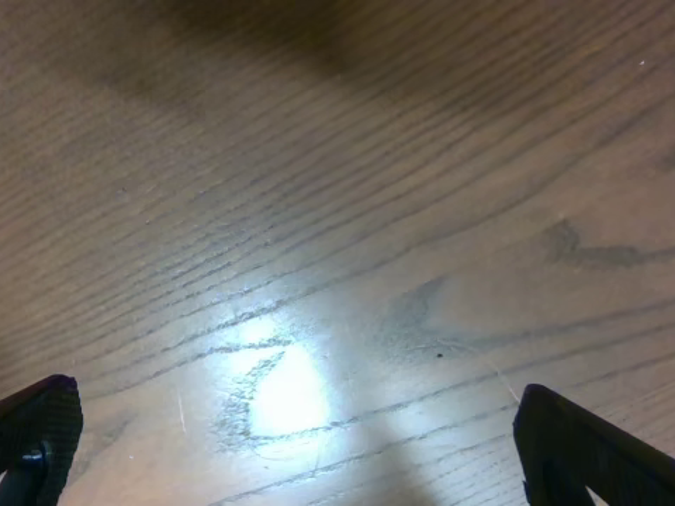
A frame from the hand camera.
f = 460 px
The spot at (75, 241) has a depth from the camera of 18.3 centimetres.
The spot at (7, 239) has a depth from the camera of 18.0 centimetres.
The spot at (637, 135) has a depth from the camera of 19.3 centimetres.
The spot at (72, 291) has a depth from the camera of 18.9 centimetres.
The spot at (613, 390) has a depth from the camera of 22.7 centimetres.
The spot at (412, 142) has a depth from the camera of 18.5 centimetres.
